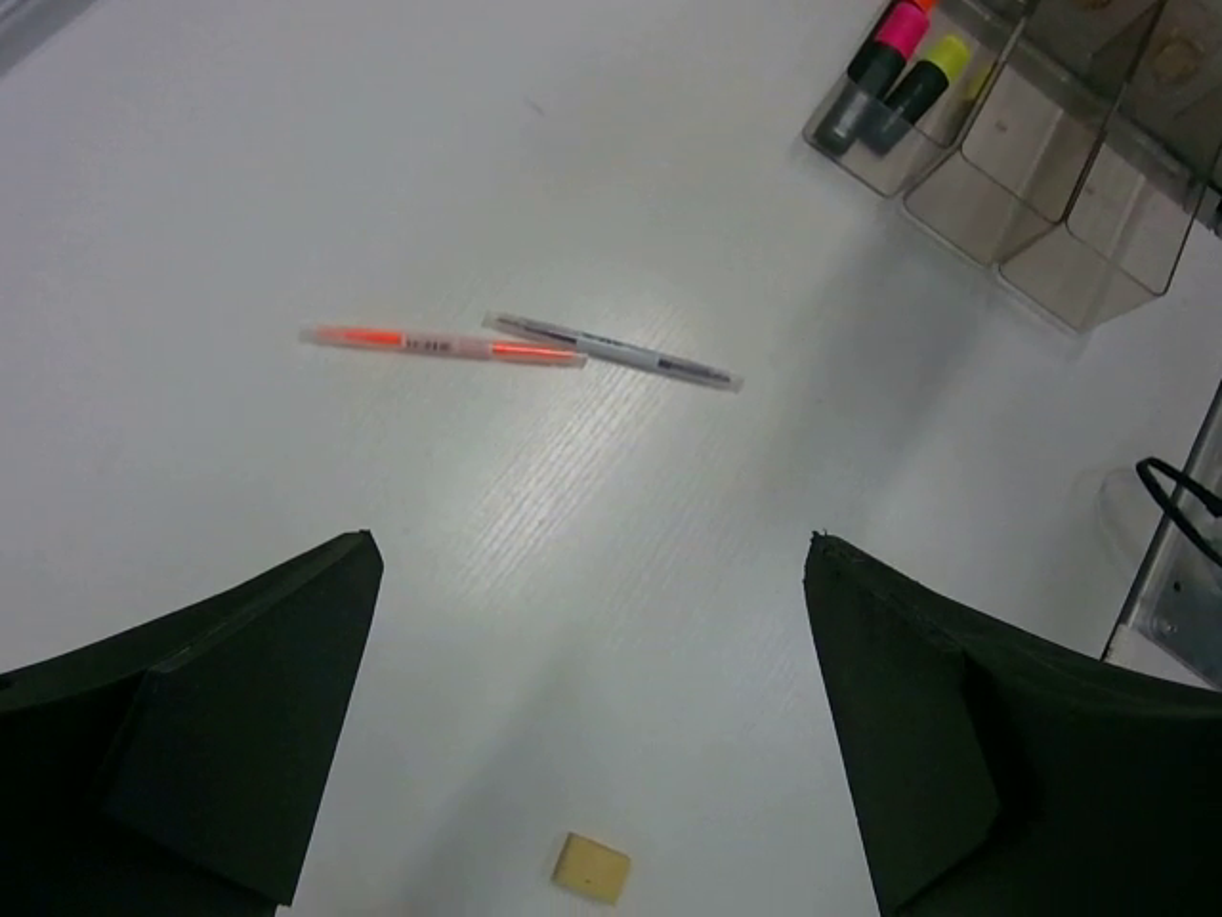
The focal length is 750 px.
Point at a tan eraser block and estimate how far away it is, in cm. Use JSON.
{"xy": [592, 870], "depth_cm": 36.9}
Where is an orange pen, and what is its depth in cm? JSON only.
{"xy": [375, 339], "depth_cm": 40.1}
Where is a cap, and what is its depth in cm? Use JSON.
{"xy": [948, 56], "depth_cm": 50.9}
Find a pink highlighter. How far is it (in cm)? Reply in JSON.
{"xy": [881, 62], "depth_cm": 47.9}
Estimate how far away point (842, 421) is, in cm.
45.6
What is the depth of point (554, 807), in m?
0.377
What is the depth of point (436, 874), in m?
0.359
